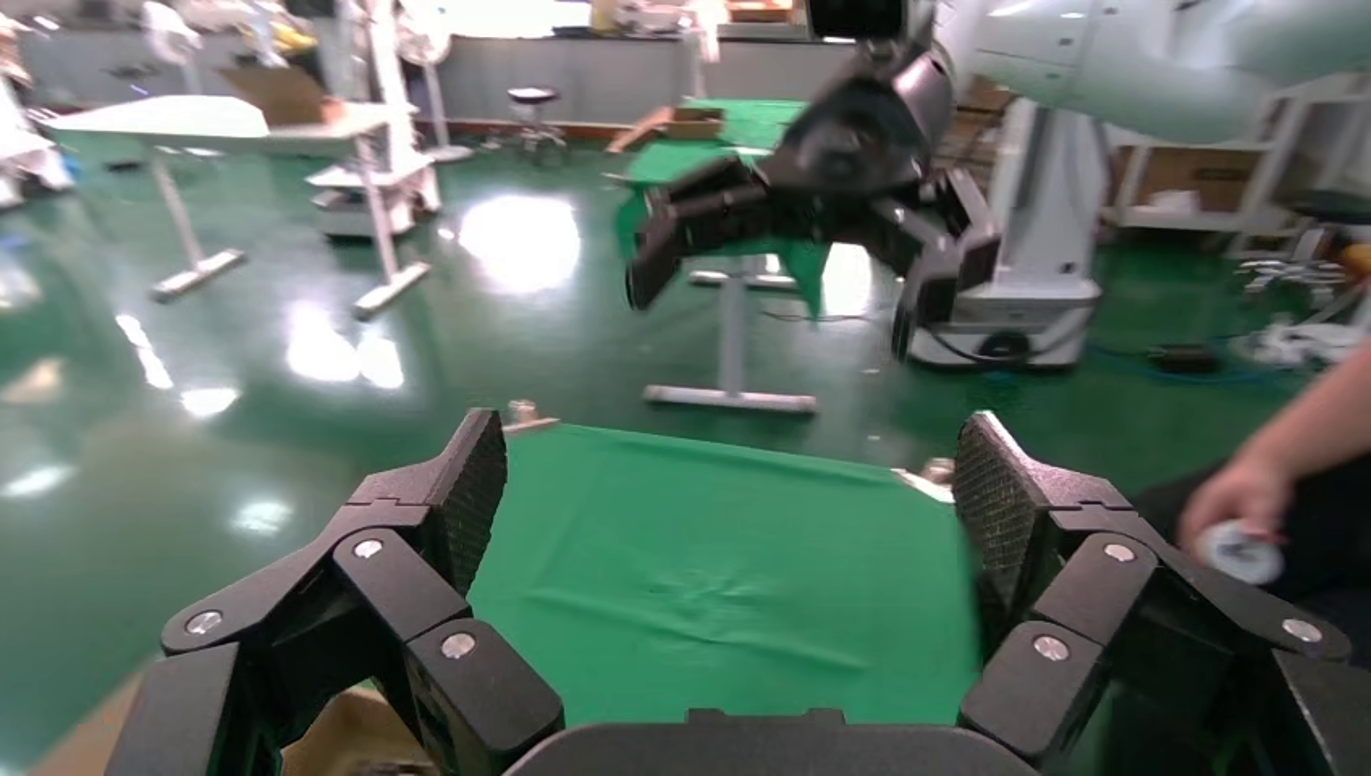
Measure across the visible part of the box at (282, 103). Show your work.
Physical span ≈ 21.7 cm
Endpoints: (282, 68), (282, 125)
Apparent span = 125 - 68 = 57 px
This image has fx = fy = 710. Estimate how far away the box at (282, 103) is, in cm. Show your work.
Depth = focal length × physical span / apparent span = 710 × 21.7 / 57 = 270.3 cm
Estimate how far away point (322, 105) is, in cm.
284.7
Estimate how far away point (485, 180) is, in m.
4.692
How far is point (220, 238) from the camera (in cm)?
376.8
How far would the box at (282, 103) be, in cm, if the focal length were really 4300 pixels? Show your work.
Depth = focal length × physical span / apparent span = 4300 × 21.7 / 57 = 1637.0 cm
